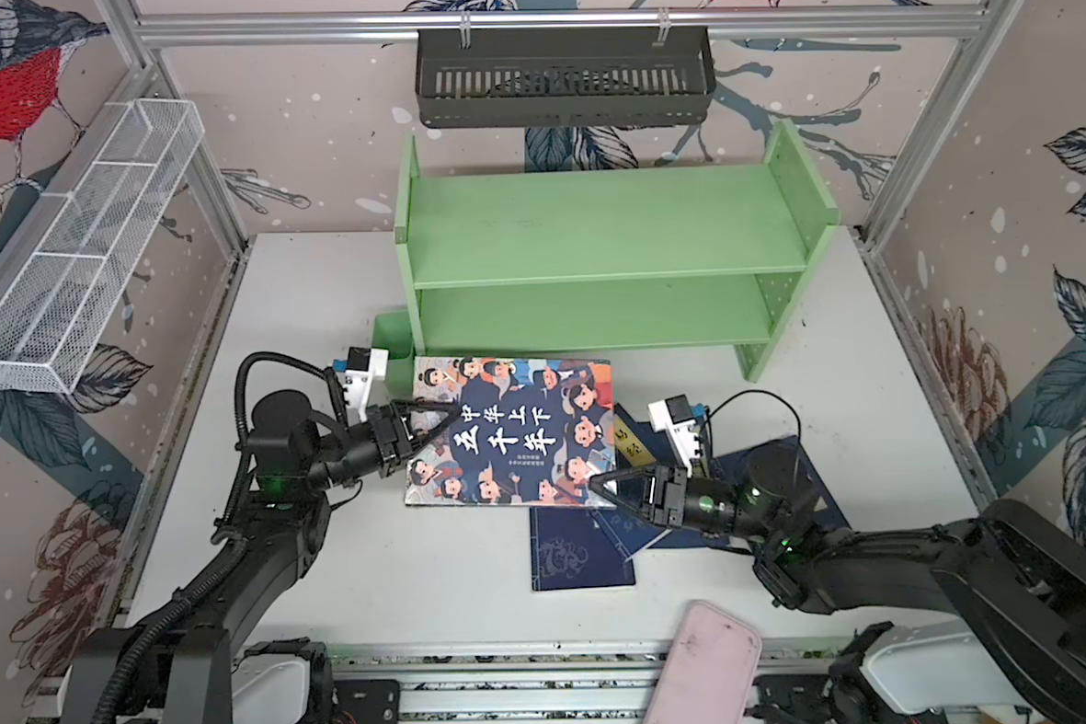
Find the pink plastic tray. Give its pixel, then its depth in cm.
(695, 722), 71.7 cm
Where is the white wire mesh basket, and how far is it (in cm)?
(40, 336), 70.7 cm
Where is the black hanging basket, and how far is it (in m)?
(467, 78), 0.950 m
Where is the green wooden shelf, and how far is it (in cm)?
(618, 258), 81.8 cm
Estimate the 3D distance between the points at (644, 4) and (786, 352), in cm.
57.9
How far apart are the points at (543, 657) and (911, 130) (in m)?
0.977
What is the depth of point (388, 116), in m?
1.083
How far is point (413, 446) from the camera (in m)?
0.717
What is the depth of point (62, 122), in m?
0.833
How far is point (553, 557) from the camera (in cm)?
85.4
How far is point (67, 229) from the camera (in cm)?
77.3
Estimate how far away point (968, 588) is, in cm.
45.6
